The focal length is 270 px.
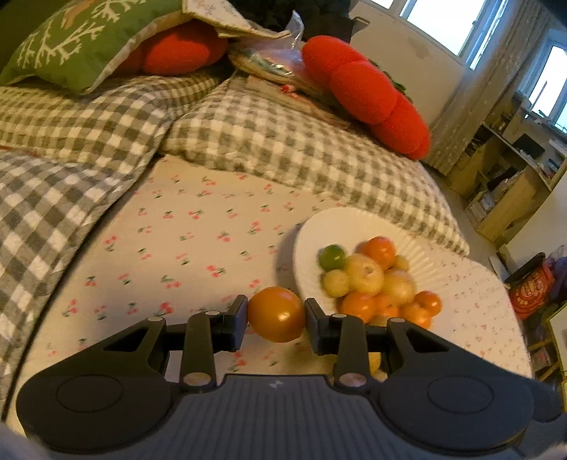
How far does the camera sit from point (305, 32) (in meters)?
0.73

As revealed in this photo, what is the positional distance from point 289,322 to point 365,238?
0.21 meters

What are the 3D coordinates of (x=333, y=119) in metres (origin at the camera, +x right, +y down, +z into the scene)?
(0.111, -0.235, 0.459)

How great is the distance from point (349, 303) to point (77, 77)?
42.4 cm

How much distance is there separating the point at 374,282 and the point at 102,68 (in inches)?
16.89

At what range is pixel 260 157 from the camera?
1.149ft

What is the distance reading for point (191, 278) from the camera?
0.24 metres

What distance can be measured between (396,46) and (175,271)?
2.34 meters

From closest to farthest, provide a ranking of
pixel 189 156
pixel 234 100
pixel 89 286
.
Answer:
pixel 89 286 → pixel 189 156 → pixel 234 100

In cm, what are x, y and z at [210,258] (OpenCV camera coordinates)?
(-6.5, 1.7, 25.9)

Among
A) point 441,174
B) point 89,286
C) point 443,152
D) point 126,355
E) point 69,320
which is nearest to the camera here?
point 126,355

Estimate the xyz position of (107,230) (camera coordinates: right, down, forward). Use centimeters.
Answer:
(-17.2, -1.2, 23.3)

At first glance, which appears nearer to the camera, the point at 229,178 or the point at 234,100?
the point at 229,178

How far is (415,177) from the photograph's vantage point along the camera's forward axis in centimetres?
44.5

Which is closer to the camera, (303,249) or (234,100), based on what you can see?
(303,249)

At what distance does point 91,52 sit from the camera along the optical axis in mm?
215

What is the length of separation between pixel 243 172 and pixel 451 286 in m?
0.39

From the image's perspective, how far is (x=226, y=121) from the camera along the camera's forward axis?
0.33 metres

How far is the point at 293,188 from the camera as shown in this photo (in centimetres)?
37.2

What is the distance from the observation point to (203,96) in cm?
46.8

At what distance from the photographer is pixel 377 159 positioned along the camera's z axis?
16.38 inches

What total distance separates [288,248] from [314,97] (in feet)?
1.28

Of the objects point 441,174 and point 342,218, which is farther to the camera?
point 441,174
